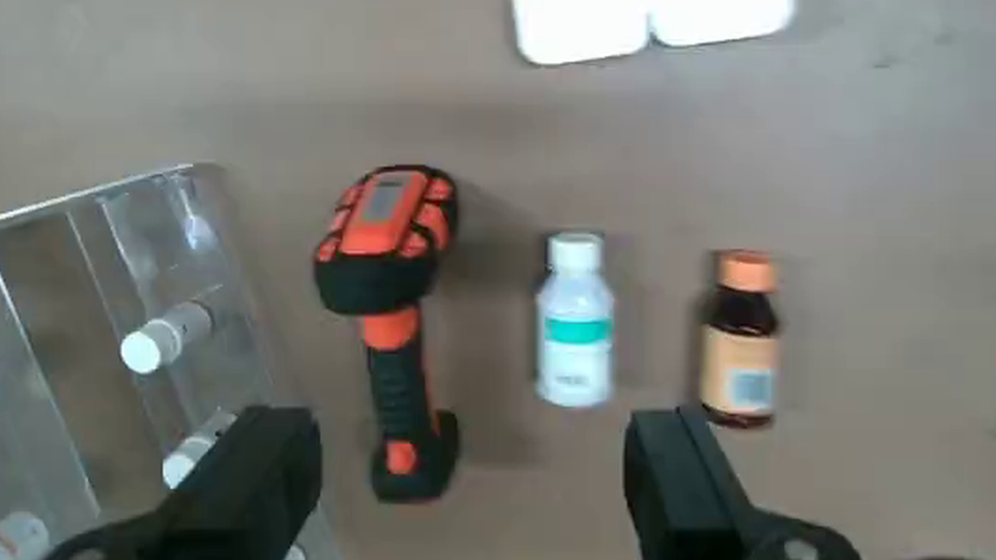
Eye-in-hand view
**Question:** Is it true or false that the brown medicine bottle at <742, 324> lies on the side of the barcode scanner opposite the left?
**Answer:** true

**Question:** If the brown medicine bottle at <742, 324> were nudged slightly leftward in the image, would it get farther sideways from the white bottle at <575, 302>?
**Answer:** no

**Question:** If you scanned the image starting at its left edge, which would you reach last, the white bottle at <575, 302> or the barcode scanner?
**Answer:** the white bottle

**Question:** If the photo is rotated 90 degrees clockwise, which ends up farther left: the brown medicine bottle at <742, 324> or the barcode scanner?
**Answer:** the brown medicine bottle

